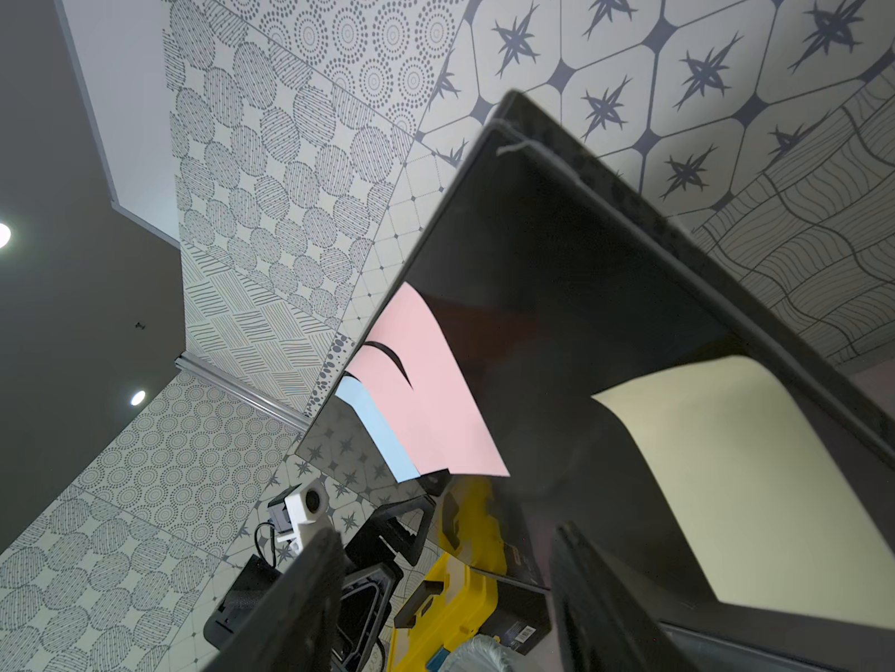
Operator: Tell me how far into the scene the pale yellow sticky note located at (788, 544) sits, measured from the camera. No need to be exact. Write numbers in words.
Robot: Eleven centimetres.
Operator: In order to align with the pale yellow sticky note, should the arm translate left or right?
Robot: Right.
